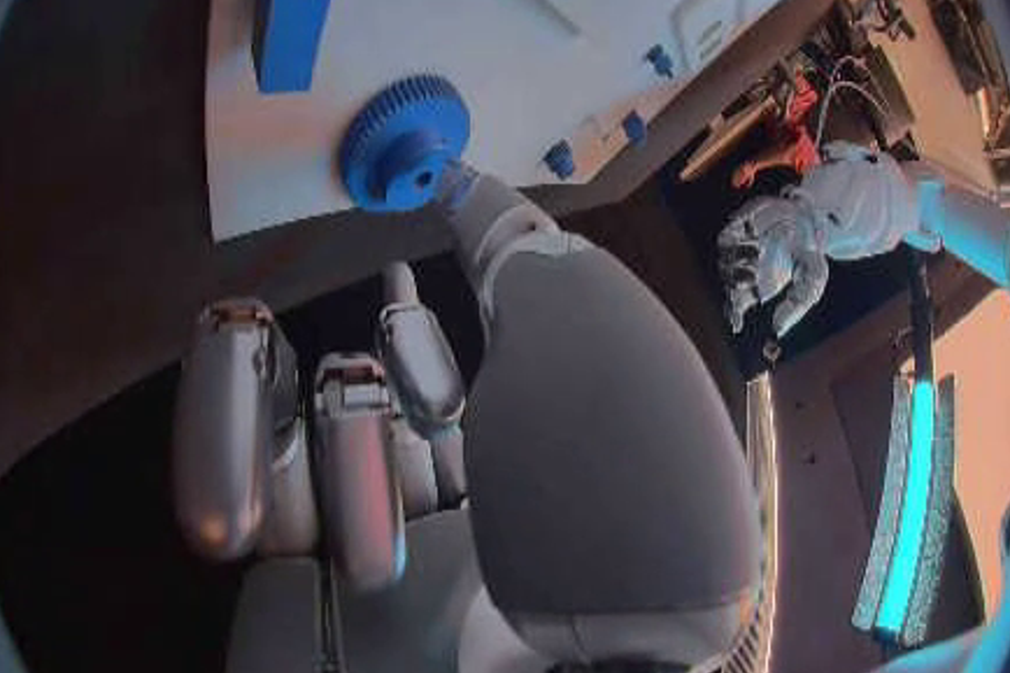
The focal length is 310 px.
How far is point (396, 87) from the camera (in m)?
0.102
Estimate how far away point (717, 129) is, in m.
1.184
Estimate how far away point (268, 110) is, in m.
0.077
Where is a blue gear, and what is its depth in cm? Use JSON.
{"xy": [403, 140], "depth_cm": 11.2}
